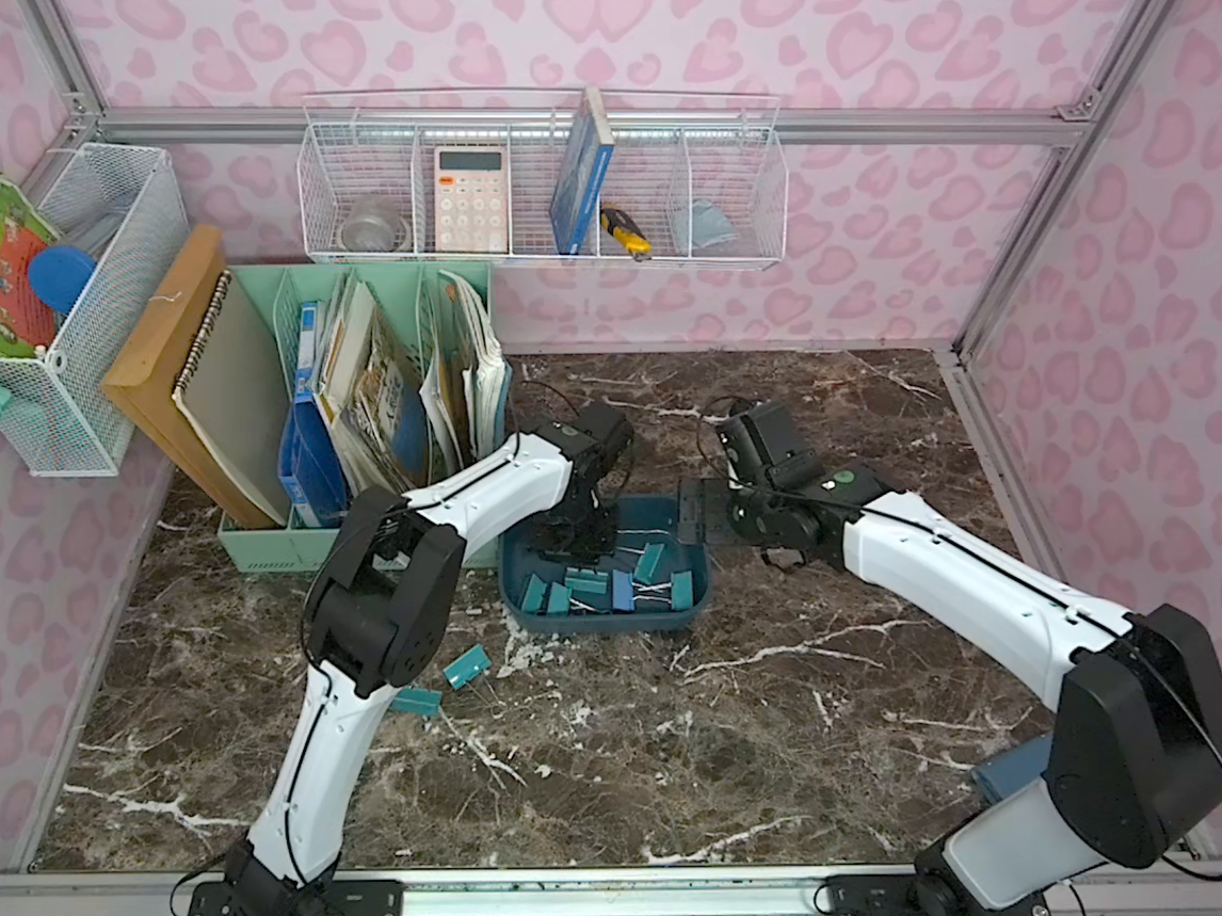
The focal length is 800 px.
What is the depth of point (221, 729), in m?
0.877
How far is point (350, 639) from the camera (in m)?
0.589
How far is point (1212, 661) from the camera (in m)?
0.456
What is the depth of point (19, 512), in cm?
84.9
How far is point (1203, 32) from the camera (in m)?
0.831
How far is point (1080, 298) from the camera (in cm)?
102.7
